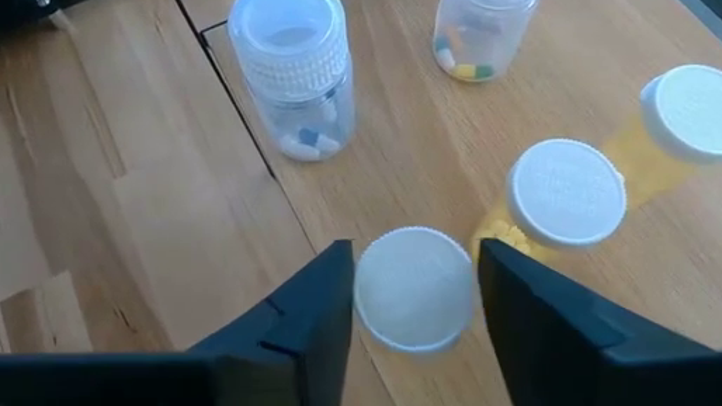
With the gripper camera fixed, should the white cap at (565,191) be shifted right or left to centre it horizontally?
left
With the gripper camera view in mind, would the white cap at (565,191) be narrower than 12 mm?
no
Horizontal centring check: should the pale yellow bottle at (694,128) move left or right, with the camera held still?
left
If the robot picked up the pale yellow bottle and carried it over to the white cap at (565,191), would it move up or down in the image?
down
